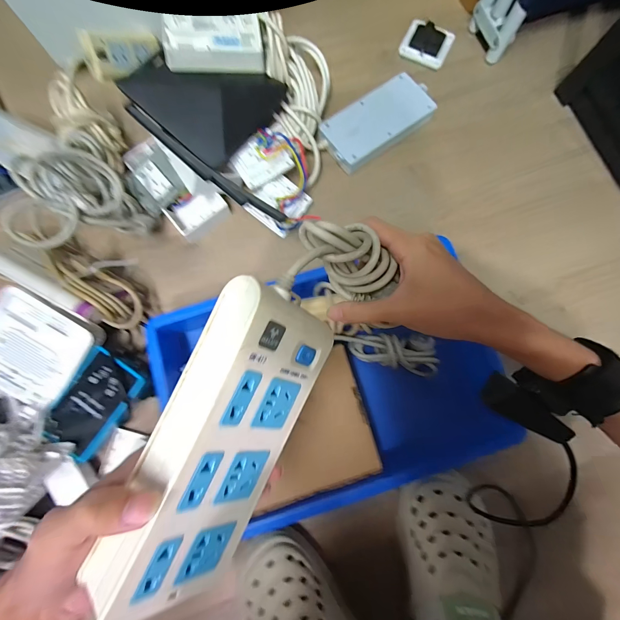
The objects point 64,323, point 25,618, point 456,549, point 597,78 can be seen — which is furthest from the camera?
point 597,78

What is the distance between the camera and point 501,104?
55.1 centimetres

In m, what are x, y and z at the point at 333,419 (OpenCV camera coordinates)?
(0.030, 0.140, 0.386)

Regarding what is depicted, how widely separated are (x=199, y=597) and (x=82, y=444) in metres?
0.298

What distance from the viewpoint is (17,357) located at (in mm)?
418

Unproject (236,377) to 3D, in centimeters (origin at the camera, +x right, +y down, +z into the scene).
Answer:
(-4.0, 3.7, 16.5)

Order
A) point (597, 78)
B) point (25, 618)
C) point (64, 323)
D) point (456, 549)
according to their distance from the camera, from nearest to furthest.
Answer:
point (25, 618), point (456, 549), point (64, 323), point (597, 78)

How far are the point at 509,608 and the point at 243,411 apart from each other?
20.60 inches

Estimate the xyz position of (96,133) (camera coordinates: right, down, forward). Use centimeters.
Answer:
(-32.6, -27.0, 46.1)

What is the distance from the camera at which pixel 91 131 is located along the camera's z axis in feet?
1.490

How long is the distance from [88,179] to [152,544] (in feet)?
1.553

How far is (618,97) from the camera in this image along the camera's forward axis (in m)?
0.480

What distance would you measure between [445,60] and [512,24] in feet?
0.344

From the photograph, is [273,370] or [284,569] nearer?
[273,370]

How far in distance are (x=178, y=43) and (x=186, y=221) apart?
0.828ft

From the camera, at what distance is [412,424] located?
44.2cm

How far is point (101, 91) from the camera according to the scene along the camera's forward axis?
1.842 ft

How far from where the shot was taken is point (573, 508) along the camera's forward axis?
0.438m

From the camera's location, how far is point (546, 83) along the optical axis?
563 millimetres

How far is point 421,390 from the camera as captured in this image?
447 millimetres

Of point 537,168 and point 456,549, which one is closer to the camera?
point 456,549

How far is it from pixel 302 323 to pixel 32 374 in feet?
1.462
